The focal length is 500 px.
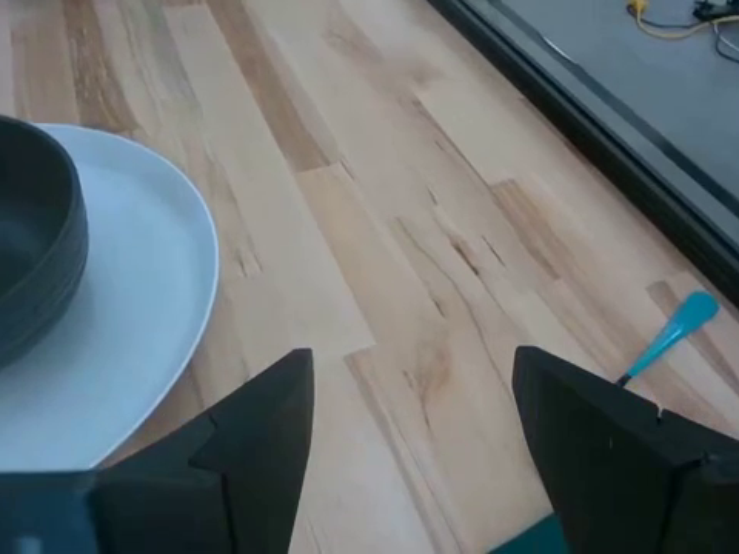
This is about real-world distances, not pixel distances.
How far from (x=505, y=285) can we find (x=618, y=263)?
0.083 meters

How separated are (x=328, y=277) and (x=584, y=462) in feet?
0.774

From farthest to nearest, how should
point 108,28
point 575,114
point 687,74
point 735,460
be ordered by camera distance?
point 687,74 → point 108,28 → point 575,114 → point 735,460

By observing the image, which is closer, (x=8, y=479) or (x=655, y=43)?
(x=8, y=479)

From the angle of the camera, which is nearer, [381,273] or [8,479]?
[8,479]

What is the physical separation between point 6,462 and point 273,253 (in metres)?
0.170

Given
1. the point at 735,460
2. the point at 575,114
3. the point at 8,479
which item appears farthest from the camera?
the point at 575,114

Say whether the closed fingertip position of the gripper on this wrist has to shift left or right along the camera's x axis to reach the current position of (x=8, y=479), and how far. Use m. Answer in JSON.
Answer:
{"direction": "left", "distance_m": 0.036}

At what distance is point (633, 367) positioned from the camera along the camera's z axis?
28.3 centimetres

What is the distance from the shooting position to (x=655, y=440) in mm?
65

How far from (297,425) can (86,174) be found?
31.4 cm

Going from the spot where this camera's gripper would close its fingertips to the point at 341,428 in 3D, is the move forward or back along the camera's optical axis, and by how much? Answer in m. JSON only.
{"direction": "forward", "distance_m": 0.140}

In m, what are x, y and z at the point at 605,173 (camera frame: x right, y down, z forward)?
(0.182, -0.080, 0.385)

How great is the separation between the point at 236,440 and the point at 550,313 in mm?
269

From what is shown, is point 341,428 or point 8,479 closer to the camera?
point 8,479

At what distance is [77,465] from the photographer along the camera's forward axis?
0.736ft

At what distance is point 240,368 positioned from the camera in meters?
0.264

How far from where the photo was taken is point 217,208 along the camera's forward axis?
13.08 inches

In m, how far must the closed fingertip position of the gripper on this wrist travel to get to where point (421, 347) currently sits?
0.174

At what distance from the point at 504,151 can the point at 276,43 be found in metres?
0.236

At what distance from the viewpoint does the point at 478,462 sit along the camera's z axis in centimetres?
24.4

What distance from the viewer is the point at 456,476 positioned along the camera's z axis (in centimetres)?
24.0

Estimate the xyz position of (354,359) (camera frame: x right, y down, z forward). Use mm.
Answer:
(-8, 45, 273)

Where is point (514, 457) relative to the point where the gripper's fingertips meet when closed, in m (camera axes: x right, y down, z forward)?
(0.062, 0.070, 0.138)

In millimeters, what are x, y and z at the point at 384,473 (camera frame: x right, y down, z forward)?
(7, 93, 238)

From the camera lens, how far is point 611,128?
0.390 m

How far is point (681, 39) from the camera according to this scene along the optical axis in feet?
7.923
